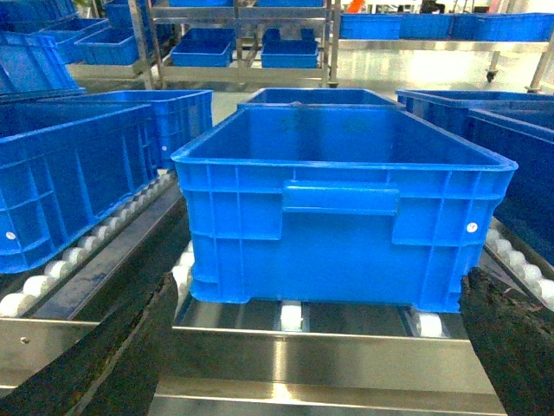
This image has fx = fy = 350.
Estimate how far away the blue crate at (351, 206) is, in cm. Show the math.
Physical size ≈ 28.7 cm
Edge pixels: (186, 199), (491, 212)
Apparent size = √((491 − 186)² + (212 − 199)²) = 305 px
Depth = focal length × physical size / apparent size = 350 × 28.7 / 305 = 32.9 cm
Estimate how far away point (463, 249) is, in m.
0.337
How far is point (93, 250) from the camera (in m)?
0.515
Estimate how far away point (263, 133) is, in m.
0.698
